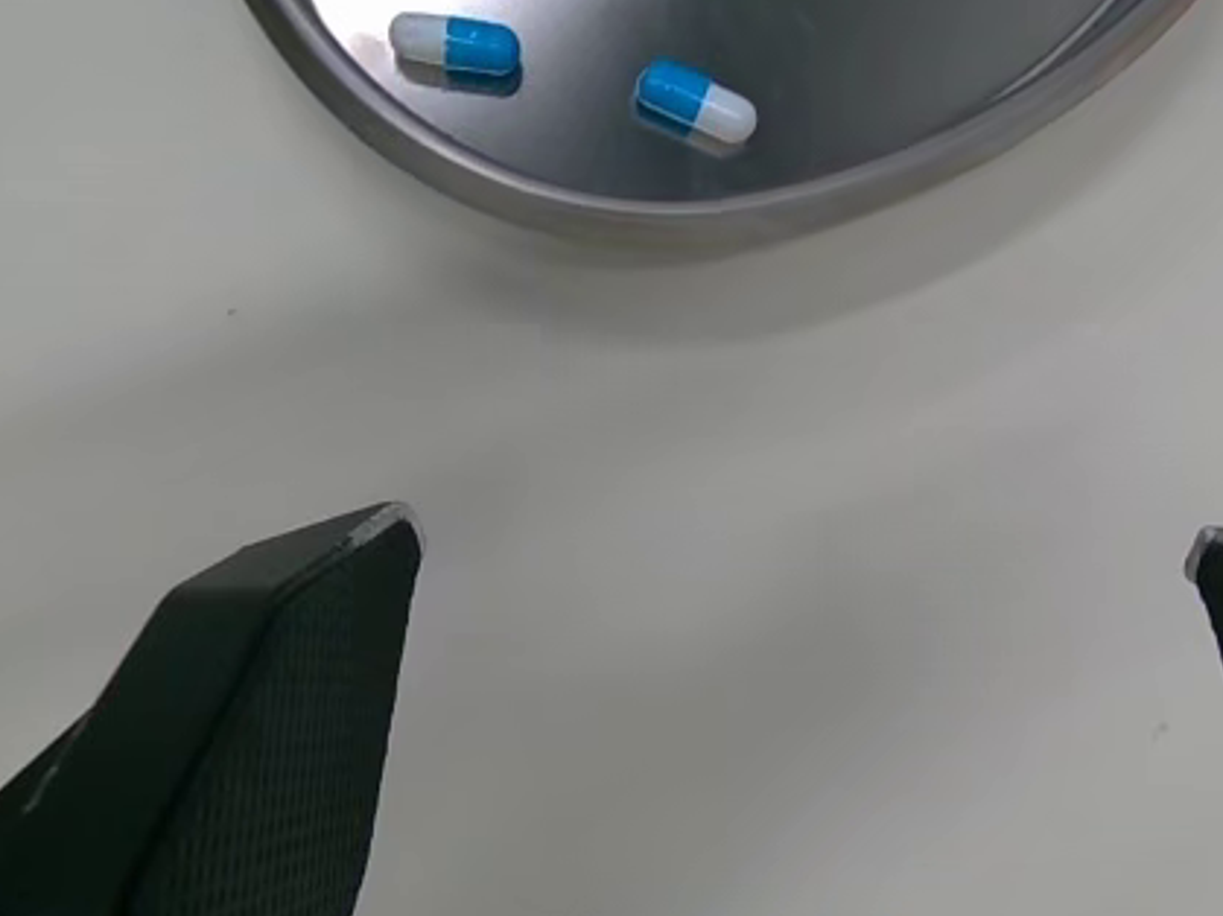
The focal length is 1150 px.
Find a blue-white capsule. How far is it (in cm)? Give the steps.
Location: (450, 42)
Edges: (393, 39), (521, 53)
Apparent size = √((521 - 393)² + (53 - 39)²) = 129 px
True size ≈ 2.0 cm
Depth = focal length · true size / apparent size = 1150 · 2.0 / 129 = 17.8 cm
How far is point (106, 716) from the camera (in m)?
0.063
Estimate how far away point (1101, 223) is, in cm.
19.0
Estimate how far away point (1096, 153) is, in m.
0.192
